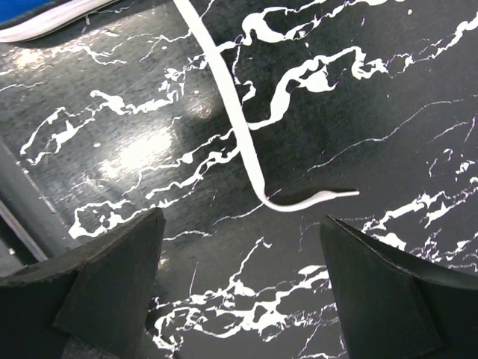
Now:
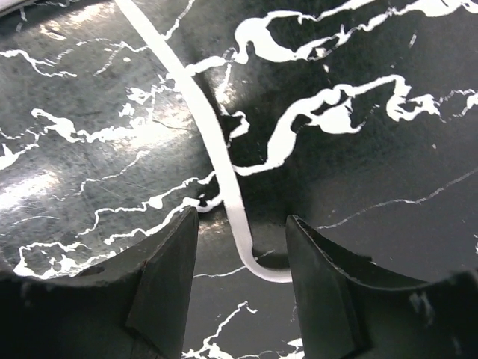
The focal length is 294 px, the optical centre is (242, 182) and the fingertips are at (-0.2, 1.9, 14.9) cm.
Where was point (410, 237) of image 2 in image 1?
[381, 168]
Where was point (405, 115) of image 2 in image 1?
[365, 74]
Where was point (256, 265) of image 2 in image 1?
[269, 202]
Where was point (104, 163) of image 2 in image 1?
[146, 129]
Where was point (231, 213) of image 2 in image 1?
[247, 160]
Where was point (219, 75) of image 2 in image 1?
[233, 54]
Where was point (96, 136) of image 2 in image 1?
[140, 108]
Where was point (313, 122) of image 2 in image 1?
[301, 84]
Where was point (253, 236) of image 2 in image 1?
[265, 178]
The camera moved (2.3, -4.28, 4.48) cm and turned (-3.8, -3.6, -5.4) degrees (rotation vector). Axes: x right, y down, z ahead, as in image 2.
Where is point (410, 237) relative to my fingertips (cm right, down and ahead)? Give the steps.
In image 1: (381, 168)
Lens distortion: small
With the camera's turn undone = (381, 168) rotated by (3.8, 3.6, 5.4) degrees = (407, 162)
Parallax in y = 162 - 237 = -75 px
Pixels from centre = 162 - 182 = -20 px
Depth = (focal length × move down - pixels from centre × move ahead) / parallax = (294 × (-4.28) - (-20) × 4.48) / (-75) = (-1258.32 - (-89.6)) / (-75) = -1168.72 / (-75) = 15.6 cm
Right of the camera ≈ 9.1 cm
Down from the camera ≈ 2.9 cm
From the fingertips = (right, down, depth) - fingertips = (9.1, 2.9, 15.6) - (-0.2, 1.9, 14.9) = (9.3, 1.0, 0.7) cm
Between the fingers? no
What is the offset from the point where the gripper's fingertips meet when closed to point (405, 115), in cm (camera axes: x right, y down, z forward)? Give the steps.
In image 1: (365, 74)
Lens distortion: small
With the camera's turn undone = (365, 74) rotated by (3.8, 3.6, 5.4) degrees = (402, 61)
Parallax in y = 61 - 115 = -54 px
Pixels from centre = 61 - 182 = -121 px
Depth = (focal length × move down - pixels from centre × move ahead) / parallax = (294 × (-4.28) - (-121) × 4.48) / (-54) = (-1258.32 - (-542.08)) / (-54) = -716.24 / (-54) = 13.3 cm
Right of the camera = (x - centre x) × depth / focal length = (405 - 242) × 13.3 / 294 = 7.4 cm
Down from the camera = (y - centre y) × depth / focal length = (115 - 182) × 13.3 / 294 = -3.0 cm
From the fingertips = (right, down, depth) - fingertips = (7.4, -3.0, 13.3) - (-0.2, 1.9, 14.9) = (7.6, -4.9, -1.6) cm
Between the fingers? no
